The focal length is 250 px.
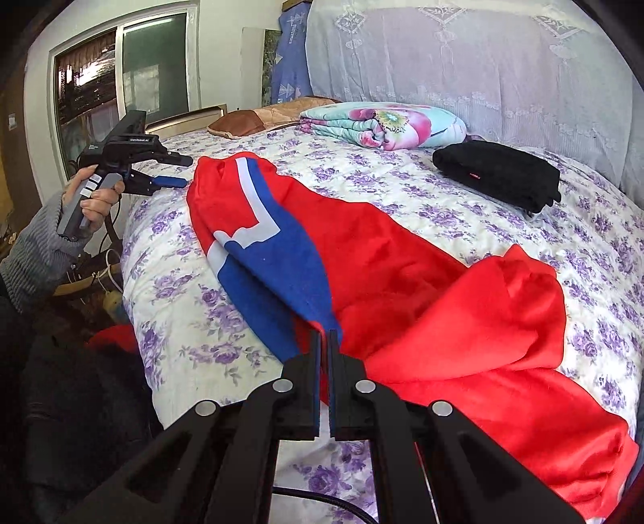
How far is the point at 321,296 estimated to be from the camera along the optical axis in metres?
0.182

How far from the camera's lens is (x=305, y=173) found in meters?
0.415

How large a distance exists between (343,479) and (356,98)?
1.305 metres

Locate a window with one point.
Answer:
(120, 64)

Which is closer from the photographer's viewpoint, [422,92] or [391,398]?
[391,398]

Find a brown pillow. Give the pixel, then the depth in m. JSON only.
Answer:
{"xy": [258, 117], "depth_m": 0.756}

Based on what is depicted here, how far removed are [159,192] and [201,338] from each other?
34.4 cm

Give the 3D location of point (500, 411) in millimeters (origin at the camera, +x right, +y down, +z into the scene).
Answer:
(116, 89, 113)

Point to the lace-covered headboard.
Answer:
(463, 53)

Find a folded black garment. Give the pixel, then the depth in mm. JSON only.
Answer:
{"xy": [498, 177], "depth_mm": 355}

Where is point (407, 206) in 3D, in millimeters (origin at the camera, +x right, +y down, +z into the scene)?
(124, -102, 345)

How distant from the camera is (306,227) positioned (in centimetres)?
25.8

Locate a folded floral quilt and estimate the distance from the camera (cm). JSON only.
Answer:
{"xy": [381, 121], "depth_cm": 51.4}

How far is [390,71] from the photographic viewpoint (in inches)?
29.50

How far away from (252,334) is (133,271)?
0.201m

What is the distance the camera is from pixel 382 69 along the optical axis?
2.514 feet

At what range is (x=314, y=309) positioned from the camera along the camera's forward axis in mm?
165

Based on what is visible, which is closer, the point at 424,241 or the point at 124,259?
the point at 424,241

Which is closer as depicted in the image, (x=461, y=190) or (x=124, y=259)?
(x=124, y=259)

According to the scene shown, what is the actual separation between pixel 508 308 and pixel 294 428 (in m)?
0.171

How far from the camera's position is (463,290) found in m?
0.150

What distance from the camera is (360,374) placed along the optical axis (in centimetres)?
8.8
